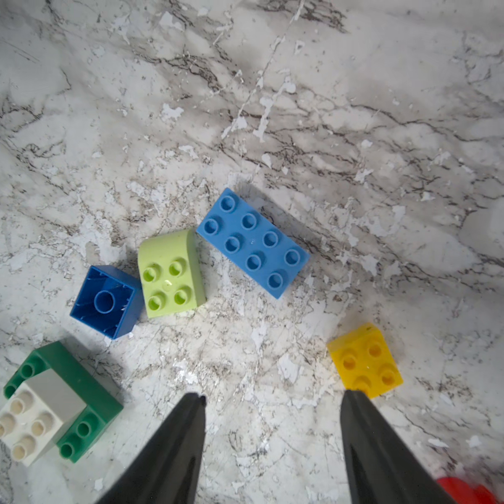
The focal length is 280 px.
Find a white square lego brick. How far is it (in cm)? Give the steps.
Position in the image: (35, 417)
Edge pixels: (13, 394), (58, 439)
Span in the image = sqrt((58 - 13)^2 + (439 - 394)^2) = 64 px
Physical span: about 3.3 cm
Distance from the camera = focal length * physical span / span in the image = 280 * 3.3 / 64 = 14.4 cm
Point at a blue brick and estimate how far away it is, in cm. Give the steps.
Position in the image: (234, 228)
Edge pixels: (211, 209), (294, 277)
Span in the image = sqrt((294 - 211)^2 + (277 - 209)^2) = 107 px
Physical span: about 6.3 cm
Distance from the camera = focal length * physical span / span in the image = 280 * 6.3 / 107 = 16.5 cm
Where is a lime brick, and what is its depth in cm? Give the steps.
Position in the image: (167, 254)
Edge pixels: (163, 235), (177, 312)
Span in the image = sqrt((177 - 163)^2 + (312 - 235)^2) = 78 px
Physical span: about 4.6 cm
Distance from the camera = focal length * physical span / span in the image = 280 * 4.6 / 78 = 16.5 cm
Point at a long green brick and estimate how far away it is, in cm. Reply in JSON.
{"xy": [49, 358], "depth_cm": 18.0}
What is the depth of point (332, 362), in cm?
18.3
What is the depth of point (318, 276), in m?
0.185
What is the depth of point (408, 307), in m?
0.181
